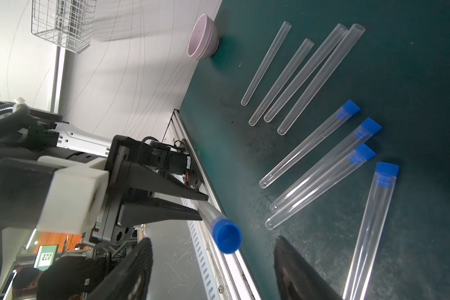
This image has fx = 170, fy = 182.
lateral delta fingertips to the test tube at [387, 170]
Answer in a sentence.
Laterally, the test tube at [387, 170] lies away from the gripper tips by 16.5 centimetres right.
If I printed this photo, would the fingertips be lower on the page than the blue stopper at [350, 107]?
Yes.
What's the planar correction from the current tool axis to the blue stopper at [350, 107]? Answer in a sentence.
The sideways and vertical offset from the gripper's axis to the blue stopper at [350, 107] is 16.2 centimetres right and 3.9 centimetres up.
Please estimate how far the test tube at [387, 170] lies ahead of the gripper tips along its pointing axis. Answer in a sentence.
Only counting the approach direction, the test tube at [387, 170] is forward of the fingertip plane by 7.5 centimetres.
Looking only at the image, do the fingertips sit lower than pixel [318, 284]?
No.
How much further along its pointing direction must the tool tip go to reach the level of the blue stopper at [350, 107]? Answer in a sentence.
For the fingertips to be even with the blue stopper at [350, 107], the arm must advance 13.9 centimetres.
